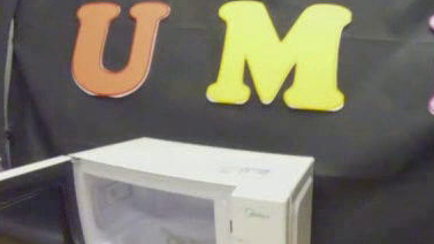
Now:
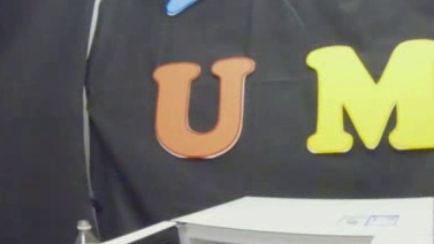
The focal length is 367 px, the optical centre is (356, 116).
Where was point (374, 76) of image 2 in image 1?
[280, 34]
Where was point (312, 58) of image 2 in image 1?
[225, 9]
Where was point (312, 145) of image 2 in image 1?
[211, 94]
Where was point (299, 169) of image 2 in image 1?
[195, 116]
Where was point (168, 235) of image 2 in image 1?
[63, 168]
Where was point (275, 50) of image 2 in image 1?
out of view
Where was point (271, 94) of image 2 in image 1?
[180, 41]
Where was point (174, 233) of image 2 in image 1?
[69, 167]
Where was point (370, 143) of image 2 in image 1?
[265, 98]
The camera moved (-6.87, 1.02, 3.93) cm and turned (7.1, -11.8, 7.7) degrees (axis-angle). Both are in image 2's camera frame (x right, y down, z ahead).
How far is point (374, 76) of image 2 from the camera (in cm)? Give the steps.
Match in image 1: (280, 34)
Lens distortion: too large to triangulate
Depth by eye ≈ 83.0 cm
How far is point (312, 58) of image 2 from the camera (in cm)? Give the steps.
Match in image 1: (225, 9)
Lens distortion: too large to triangulate
Depth by eye ≈ 86.4 cm
